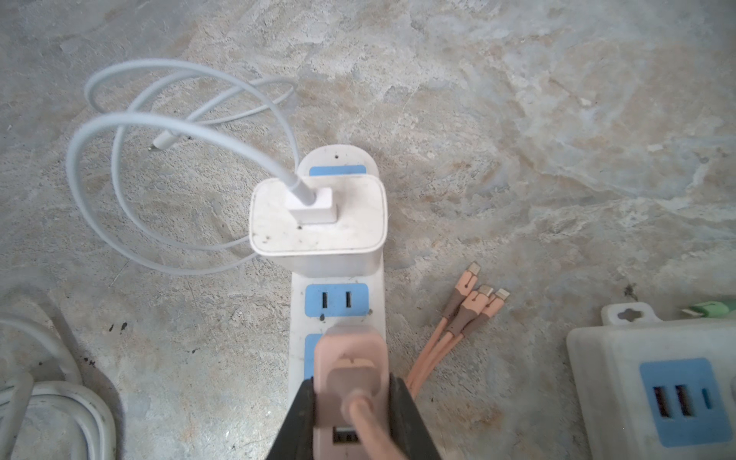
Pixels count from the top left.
Between the pink plastic charger plug at pixel (350,367) and the surface at (584,401), the greater distance from the camera belongs to the surface at (584,401).
From the lens, the long white power strip at pixel (296,303) is about 13.9 cm away.
The 3D distance between the long white power strip at pixel (296,303) and the pink plastic charger plug at pixel (350,367) comes to 6.2 cm.
In this image, the depth of the surface at (170,347) is roughly 16.5 cm.
The z-distance from the camera to the surface at (297,237) is 8.7 cm.
Of the surface at (621,390) and the surface at (98,249), the shallower in depth is the surface at (621,390).
Seen from the camera, the surface at (164,271) lies at a depth of 17.4 cm.
